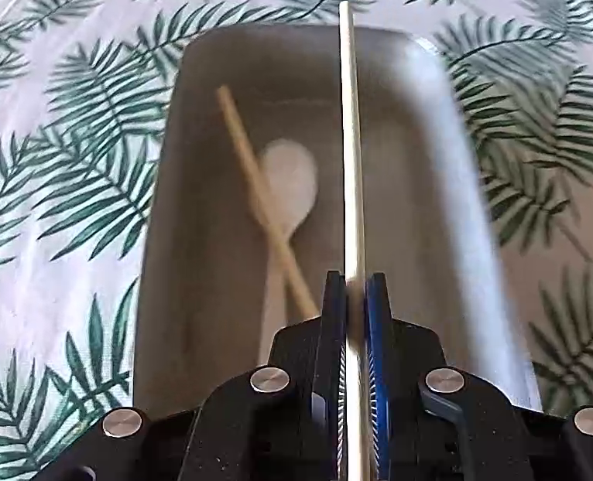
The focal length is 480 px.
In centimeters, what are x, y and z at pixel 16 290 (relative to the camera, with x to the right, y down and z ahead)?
(-13.2, 2.8, 19.6)

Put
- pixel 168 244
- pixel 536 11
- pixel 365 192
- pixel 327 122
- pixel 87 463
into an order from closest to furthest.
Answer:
1. pixel 87 463
2. pixel 168 244
3. pixel 365 192
4. pixel 327 122
5. pixel 536 11

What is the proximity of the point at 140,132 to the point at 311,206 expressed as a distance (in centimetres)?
10.5

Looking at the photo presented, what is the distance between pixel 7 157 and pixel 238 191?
0.456 feet

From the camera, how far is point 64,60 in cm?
26.9

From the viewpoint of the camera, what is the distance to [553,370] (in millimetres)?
185

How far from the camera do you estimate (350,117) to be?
0.506 ft

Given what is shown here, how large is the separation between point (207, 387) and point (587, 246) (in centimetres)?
19.6

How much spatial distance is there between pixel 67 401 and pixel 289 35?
0.193 m

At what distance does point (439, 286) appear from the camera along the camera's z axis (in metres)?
0.201

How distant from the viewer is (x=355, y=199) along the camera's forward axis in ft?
0.454

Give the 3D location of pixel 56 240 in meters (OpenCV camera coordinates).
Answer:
(-0.116, 0.004, 0.209)

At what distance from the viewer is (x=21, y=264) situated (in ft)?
0.663

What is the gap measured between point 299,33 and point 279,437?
0.617 ft

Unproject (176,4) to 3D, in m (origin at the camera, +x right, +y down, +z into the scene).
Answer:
(-0.089, -0.162, 0.299)

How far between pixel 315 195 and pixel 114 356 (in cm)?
11.4

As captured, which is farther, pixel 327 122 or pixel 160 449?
pixel 327 122

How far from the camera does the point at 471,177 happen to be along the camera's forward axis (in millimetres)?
171

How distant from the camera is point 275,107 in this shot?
24.7cm

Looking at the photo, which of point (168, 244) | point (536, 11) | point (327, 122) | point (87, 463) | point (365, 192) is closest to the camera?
point (87, 463)

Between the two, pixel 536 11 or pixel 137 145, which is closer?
pixel 137 145

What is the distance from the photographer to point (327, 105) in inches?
9.81

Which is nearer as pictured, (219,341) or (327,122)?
(219,341)
